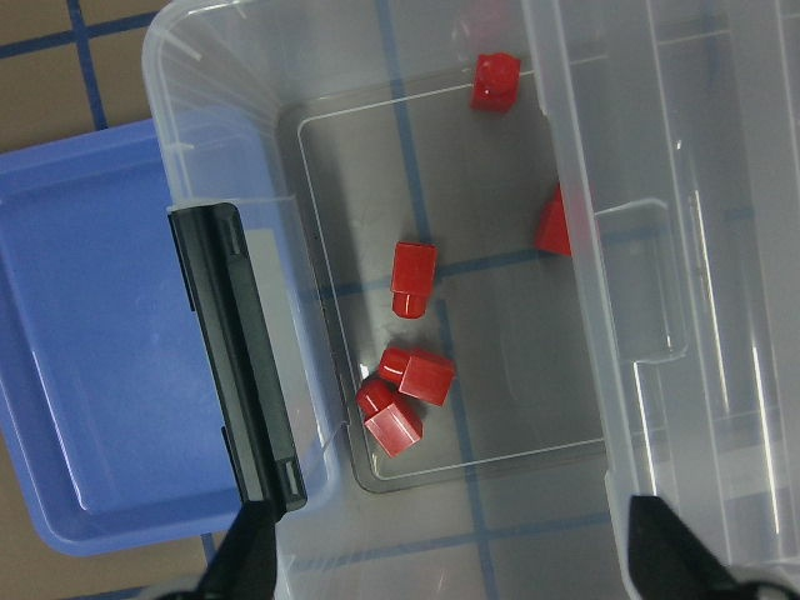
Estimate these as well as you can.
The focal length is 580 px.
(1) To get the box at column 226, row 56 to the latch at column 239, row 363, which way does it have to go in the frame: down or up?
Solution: down
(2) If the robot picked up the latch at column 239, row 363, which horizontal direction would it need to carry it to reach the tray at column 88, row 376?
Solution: left
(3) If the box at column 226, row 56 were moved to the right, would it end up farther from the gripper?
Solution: no
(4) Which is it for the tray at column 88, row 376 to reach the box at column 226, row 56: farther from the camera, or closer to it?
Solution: closer
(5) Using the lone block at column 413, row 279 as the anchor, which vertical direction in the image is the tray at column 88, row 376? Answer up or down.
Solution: down
